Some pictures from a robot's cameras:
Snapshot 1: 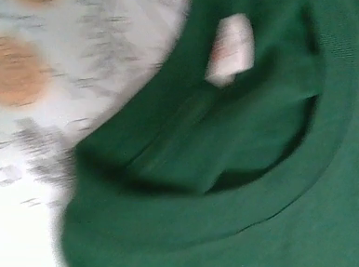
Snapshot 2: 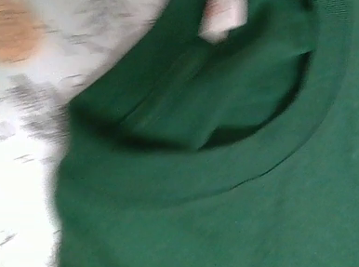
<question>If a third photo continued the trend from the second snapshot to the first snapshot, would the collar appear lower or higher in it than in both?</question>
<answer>lower</answer>
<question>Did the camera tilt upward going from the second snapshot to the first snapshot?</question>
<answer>yes</answer>
